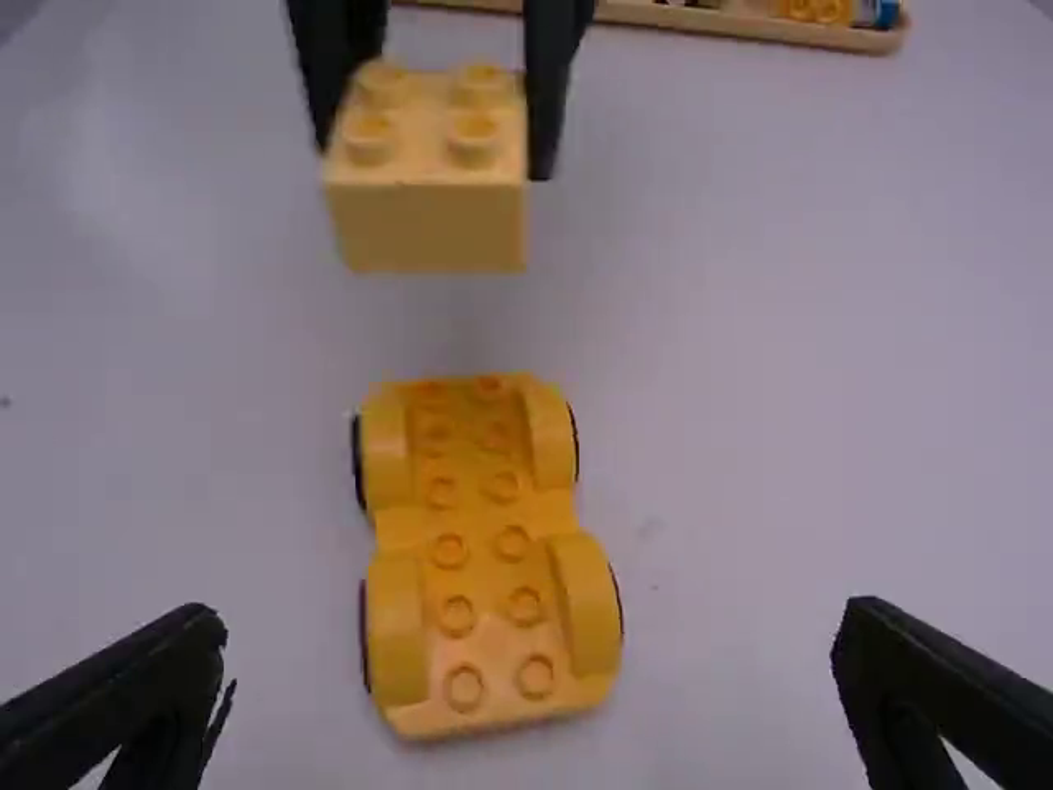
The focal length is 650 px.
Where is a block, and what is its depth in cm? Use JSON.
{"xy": [430, 223], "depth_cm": 10.4}
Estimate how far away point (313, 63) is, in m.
0.108
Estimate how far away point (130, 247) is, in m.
0.241
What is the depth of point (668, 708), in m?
0.162
